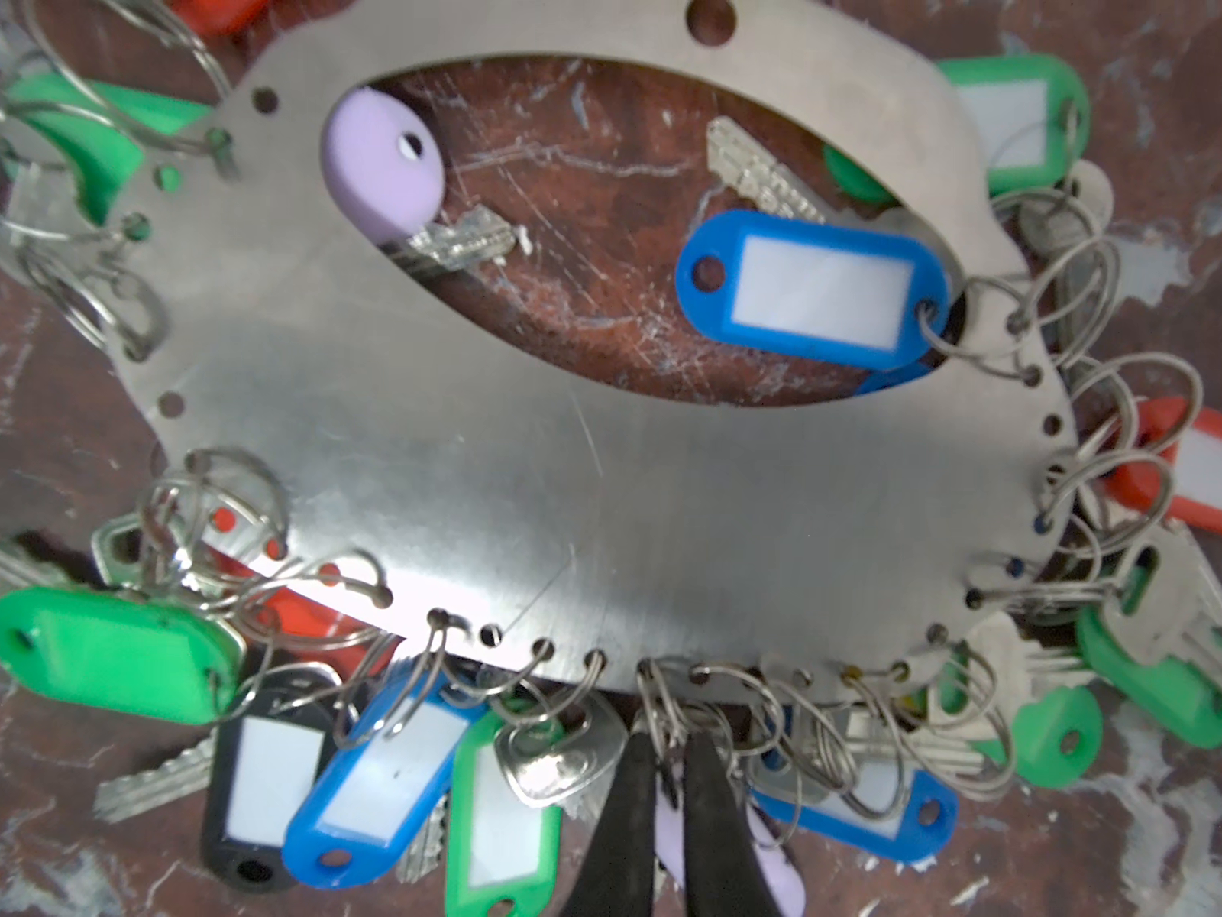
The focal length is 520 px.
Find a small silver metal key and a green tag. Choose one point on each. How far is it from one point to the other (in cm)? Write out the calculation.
Small silver metal key: pixel (134, 794), depth: about 10.3 cm
Green tag: pixel (88, 647), depth: about 9.7 cm
Difference across the image: about 3.0 cm
Depth difference = 10.3 - 9.7 = 0.6 cm
Distance = sqrt(difference across the image^2 + depth difference^2) = sqrt(3.0^2 + 0.6^2) = 3.1 cm
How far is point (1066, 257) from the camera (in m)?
0.09
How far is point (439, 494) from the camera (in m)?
0.09
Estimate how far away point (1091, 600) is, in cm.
10.3
